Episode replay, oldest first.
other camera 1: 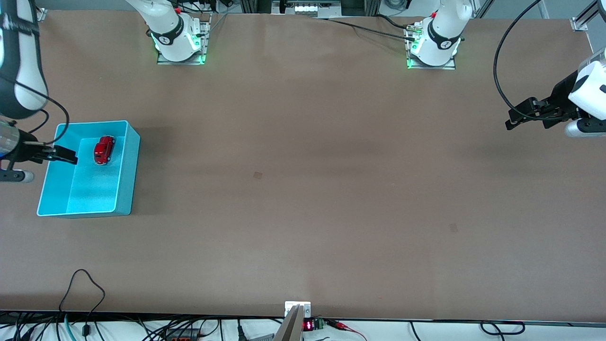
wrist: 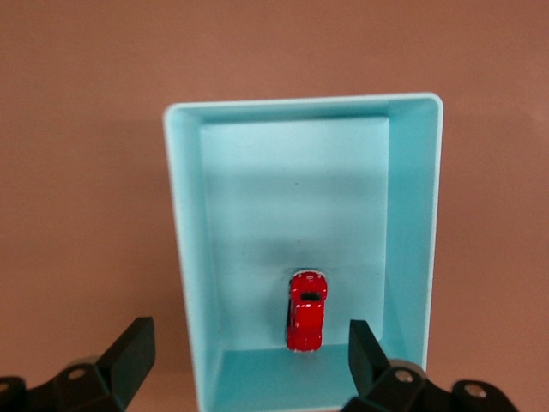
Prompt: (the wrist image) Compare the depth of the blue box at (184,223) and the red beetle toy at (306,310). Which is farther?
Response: The red beetle toy is the more distant one.

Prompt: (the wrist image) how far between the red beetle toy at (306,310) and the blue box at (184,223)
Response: Around 7.1 inches, point to point.

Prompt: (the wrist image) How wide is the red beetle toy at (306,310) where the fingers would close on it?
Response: 1.7 inches

